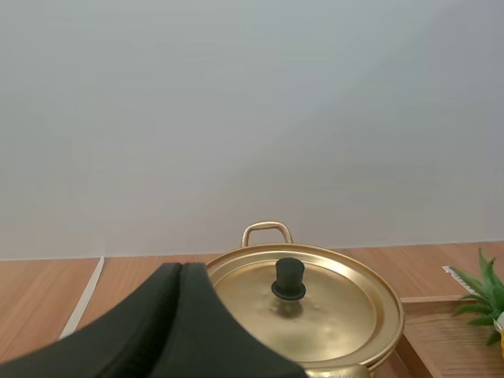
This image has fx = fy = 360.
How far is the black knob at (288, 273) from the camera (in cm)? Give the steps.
True size ≈ 3.3 cm
Opposite edges: (288, 258), (288, 300)
Apparent size = 300 − 258 = 42 px
Distance = focal length × true size / apparent size = 360 × 3.3 / 42 = 28.3 cm
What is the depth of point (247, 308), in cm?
28.6
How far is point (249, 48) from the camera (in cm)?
42.2
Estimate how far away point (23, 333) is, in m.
0.370
